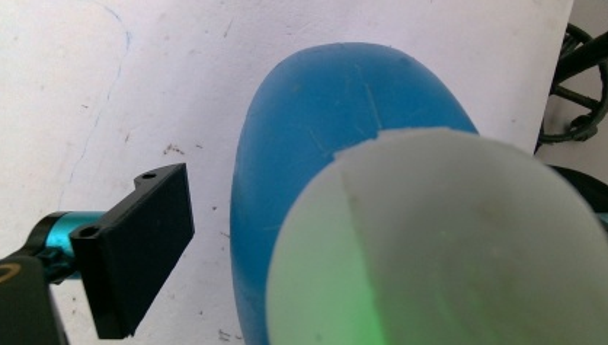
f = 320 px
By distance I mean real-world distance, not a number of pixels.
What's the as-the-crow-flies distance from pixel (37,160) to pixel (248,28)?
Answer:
That's roughly 18 centimetres.
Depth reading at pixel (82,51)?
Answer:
Roughly 23 centimetres from the viewpoint.
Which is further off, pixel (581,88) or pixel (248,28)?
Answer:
Looks like pixel (581,88).
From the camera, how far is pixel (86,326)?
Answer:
Pixel (86,326) sits about 21 centimetres away.
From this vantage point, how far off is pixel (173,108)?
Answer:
About 22 centimetres.
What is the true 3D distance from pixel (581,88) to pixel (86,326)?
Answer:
114 centimetres
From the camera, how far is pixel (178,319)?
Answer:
I'd say 21 centimetres.
